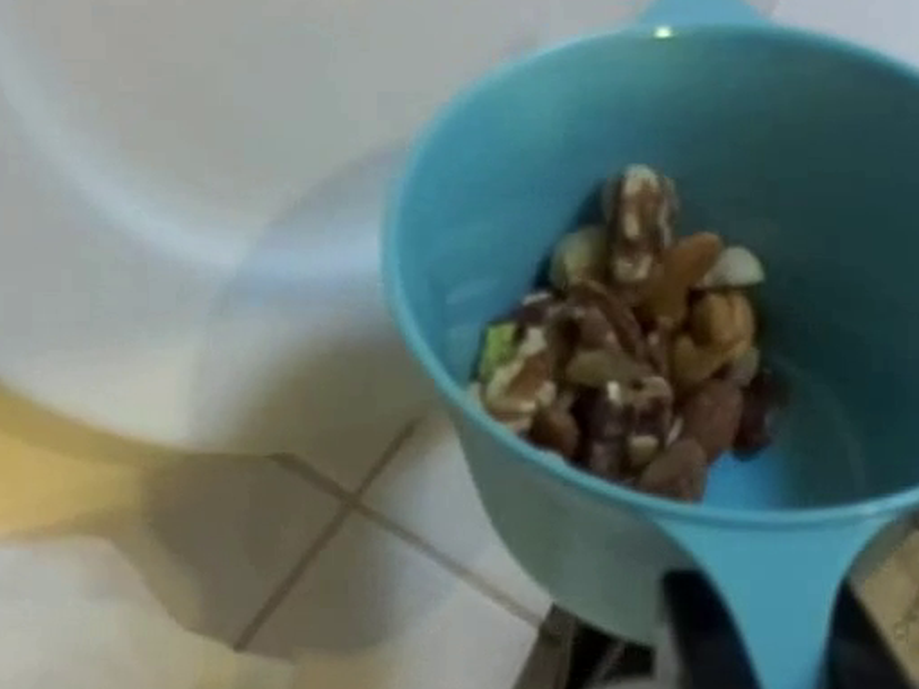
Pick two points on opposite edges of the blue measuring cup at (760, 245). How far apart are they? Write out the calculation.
Real size ≈ 9.3 cm
Edges: (508, 549), (909, 66)
Size in the image = √((909 - 508)² + (549 - 66)²) = 628 px
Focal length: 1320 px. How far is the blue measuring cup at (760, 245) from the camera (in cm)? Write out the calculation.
Depth = focal length · real size / size in the image = 1320 · 9.3 / 628 = 19.5 cm
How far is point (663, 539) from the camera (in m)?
0.158
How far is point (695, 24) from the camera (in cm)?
19.9
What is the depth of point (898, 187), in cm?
20.3
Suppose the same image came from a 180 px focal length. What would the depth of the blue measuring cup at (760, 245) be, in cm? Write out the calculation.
Depth = focal length · real size / size in the image = 180 · 9.3 / 628 = 2.7 cm
